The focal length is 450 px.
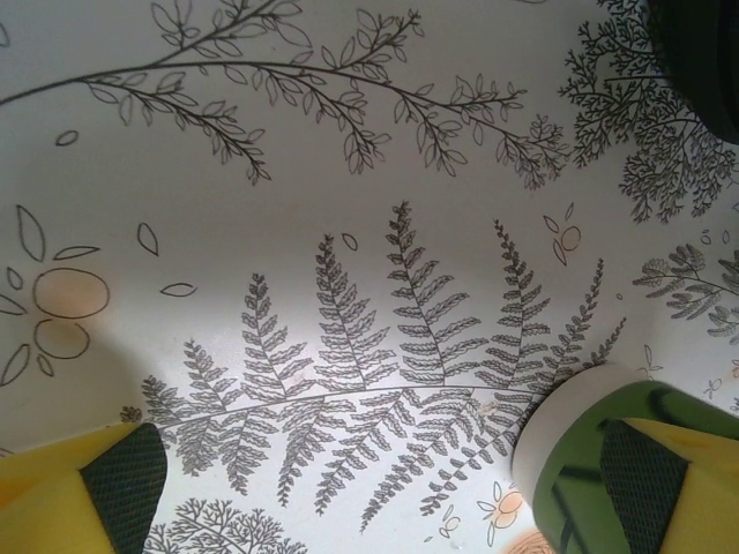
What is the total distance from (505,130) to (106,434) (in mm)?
110

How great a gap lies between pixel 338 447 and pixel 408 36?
105 mm

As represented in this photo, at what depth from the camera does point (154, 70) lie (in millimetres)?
81

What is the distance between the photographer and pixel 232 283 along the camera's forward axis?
3.92 inches

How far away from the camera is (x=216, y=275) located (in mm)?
98

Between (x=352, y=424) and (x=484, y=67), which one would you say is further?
(x=352, y=424)

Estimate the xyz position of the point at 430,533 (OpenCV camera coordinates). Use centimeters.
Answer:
(1.9, 8.8, 15.4)

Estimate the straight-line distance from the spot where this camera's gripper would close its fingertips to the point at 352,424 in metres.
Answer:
0.033

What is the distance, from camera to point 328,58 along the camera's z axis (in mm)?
91

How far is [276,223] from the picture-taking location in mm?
99

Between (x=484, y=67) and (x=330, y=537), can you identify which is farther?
(x=330, y=537)

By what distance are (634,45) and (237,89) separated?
4.04 inches

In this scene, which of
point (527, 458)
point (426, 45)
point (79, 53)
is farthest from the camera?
point (527, 458)

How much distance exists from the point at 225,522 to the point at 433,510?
6.8 centimetres

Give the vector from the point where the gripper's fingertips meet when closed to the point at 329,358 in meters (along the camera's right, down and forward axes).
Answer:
(-0.013, -0.014, 0.021)

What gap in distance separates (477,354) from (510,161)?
0.184ft

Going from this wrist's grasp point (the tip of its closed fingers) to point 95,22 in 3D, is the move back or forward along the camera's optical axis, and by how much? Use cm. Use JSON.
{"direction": "back", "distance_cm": 1.8}

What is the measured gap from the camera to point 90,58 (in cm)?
7.7

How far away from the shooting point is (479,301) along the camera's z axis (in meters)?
0.127

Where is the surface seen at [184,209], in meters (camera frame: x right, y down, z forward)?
(-0.038, -0.014, 0.091)

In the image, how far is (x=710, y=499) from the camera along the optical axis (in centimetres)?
6.5

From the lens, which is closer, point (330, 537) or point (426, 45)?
point (426, 45)

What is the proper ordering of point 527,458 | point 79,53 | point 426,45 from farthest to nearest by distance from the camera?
point 527,458, point 426,45, point 79,53

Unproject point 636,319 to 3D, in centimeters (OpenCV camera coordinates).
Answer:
(9.2, 1.4, 15.5)

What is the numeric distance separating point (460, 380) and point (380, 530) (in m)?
0.057

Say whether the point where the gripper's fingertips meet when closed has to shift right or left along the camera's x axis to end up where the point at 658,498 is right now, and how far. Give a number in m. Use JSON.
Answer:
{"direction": "right", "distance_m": 0.047}

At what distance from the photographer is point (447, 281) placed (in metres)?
0.120
